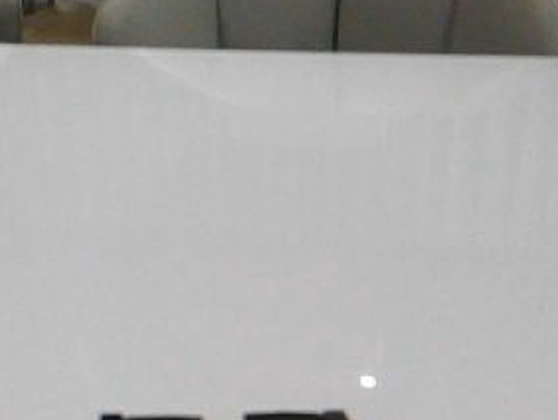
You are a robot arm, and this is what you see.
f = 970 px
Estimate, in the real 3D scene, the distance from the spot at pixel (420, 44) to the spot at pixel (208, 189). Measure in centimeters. Approximately 47 cm.
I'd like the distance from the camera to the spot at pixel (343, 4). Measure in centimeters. Somewhere near 106 cm.
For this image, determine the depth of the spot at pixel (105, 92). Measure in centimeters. Depth: 80 cm.
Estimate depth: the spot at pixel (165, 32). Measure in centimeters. It's about 102 cm away.
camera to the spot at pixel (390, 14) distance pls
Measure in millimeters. 1036 mm from the camera.
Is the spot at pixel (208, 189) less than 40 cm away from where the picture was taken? no
